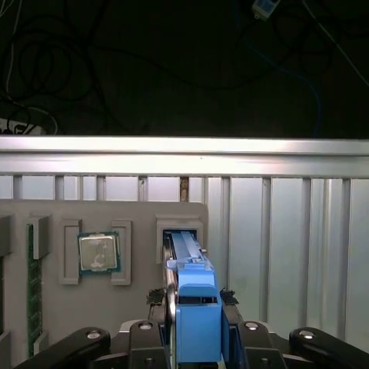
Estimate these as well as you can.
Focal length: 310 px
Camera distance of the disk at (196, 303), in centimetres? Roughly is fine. 14
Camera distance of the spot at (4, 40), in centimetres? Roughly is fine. 106
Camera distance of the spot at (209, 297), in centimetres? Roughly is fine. 14
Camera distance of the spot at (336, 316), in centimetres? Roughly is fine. 30
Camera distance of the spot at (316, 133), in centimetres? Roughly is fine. 114
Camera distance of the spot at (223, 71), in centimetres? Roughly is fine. 111
